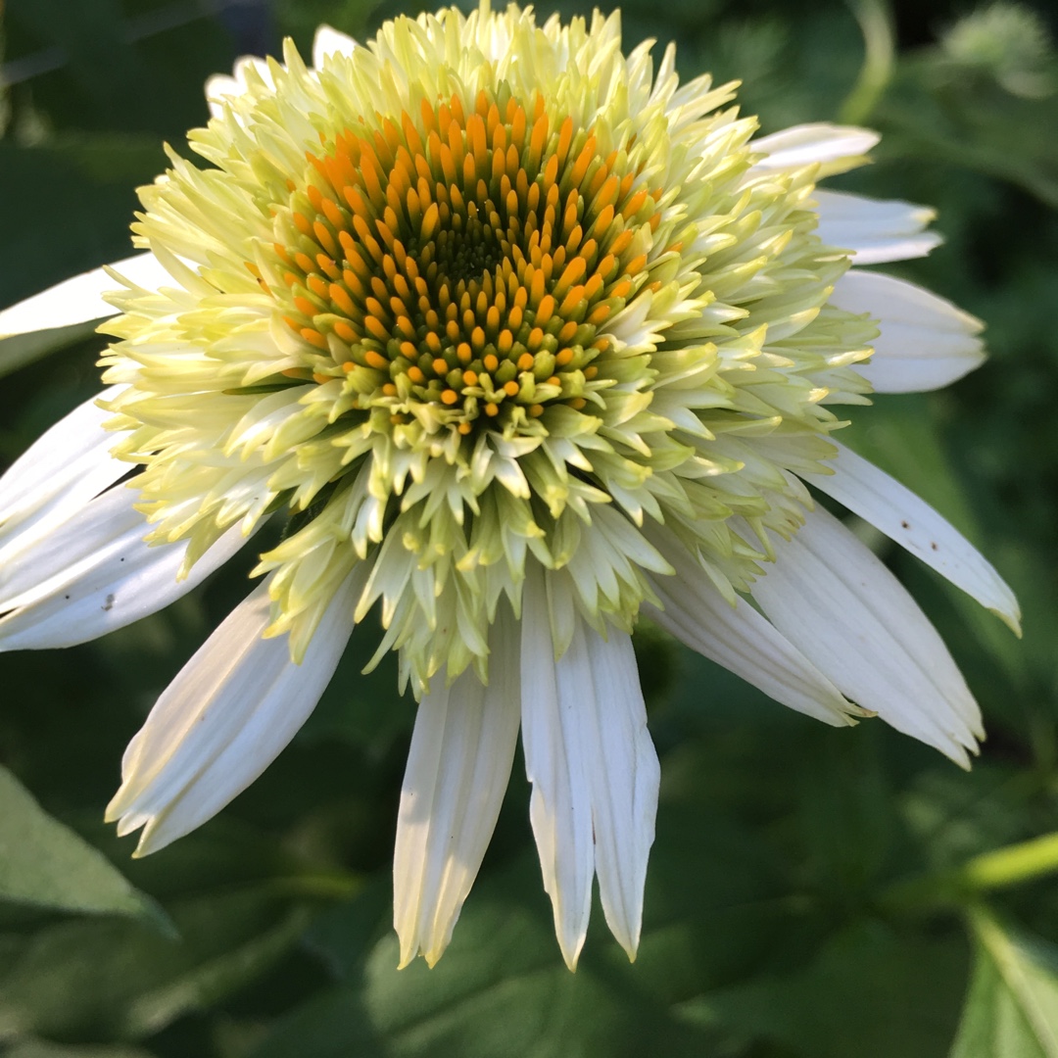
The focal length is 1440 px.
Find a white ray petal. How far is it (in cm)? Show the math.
Location: (556, 771)
Endpoints: (531, 568), (576, 965)
Size in pixels = sqrt((576 - 531)^2 + (965 - 568)^2) = 400 px
Physical size: about 2.8 cm
Distance = focal length * physical size / size in pixels = 1440 * 2.8 / 400 = 10.1 cm
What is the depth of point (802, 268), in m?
0.111
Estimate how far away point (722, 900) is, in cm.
13.5
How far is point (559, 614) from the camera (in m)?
0.103
